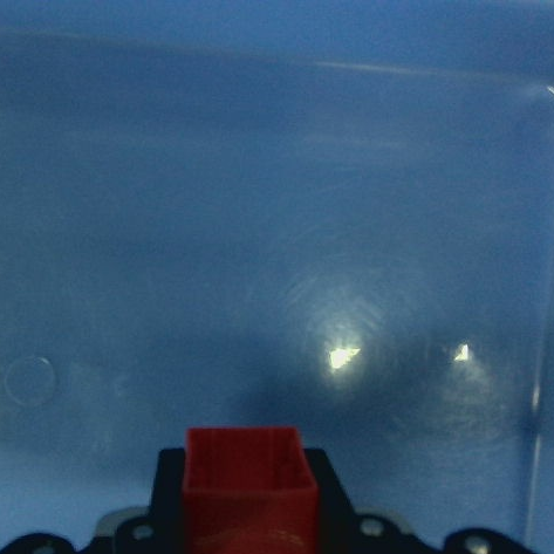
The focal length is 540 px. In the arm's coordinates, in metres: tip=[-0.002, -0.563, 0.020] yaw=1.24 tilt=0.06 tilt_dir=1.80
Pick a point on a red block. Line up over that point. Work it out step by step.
Red block: at (251, 497)
Where the gripper would land: (247, 477)
Offset right in the image ~ -0.003 m
Offset up in the image ~ 0.009 m (measured in the arm's xy plane; from this camera angle, the point appears below the landing spot)
Image right, in the arm's axes = (cos(yaw), sin(yaw)) = (cos(1.24), sin(1.24)) = (0.325, 0.946)
Image up, in the arm's axes = (-sin(yaw), cos(yaw)) = (-0.946, 0.325)
Move = offset right * image right + offset up * image up = -0.003 * (0.325, 0.946) + 0.009 * (-0.946, 0.325) = (-0.009, 0.000) m
New position = tip + move = (-0.002, -0.563) + (-0.009, 0.000) = (-0.011, -0.563) m
Distance to move = sqrt((-0.009)**2 + 0.000**2) = 0.009 m
Lined up before moving (within 0.02 m)? 0.009 < 0.02, so yes
